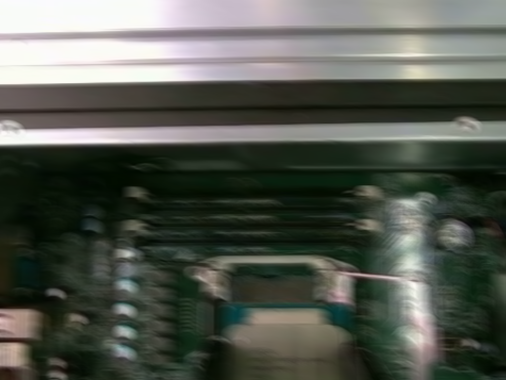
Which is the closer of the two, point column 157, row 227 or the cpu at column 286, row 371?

The cpu at column 286, row 371

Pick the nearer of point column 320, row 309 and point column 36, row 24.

Point column 320, row 309

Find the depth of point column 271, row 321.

Around 15.0 centimeters

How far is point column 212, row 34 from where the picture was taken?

Around 30.4 centimeters

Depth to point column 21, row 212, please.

Around 26.3 centimeters

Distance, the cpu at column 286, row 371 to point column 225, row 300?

Around 12.3 centimeters

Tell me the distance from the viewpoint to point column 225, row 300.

Around 26.6 centimeters

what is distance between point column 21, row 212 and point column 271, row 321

Around 19.1 centimeters

